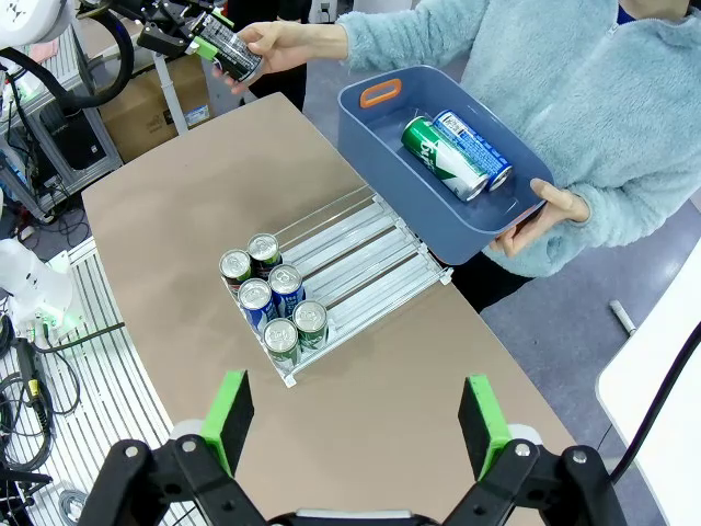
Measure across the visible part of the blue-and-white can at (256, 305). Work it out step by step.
Physical span ≈ 4.6 cm
Opposite edges: (244, 311), (271, 299)
Span in pixels = √((271 - 244)² + (311 - 299)²) = 30 px
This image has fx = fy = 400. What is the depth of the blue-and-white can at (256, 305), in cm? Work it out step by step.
Depth = focal length × physical span / span in pixels = 400 × 4.6 / 30 = 61.3 cm
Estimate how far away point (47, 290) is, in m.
0.730
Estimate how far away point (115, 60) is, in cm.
175.6
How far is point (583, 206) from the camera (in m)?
0.475
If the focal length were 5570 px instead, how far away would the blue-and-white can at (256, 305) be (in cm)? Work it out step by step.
Depth = focal length × physical span / span in pixels = 5570 × 4.6 / 30 = 854.1 cm
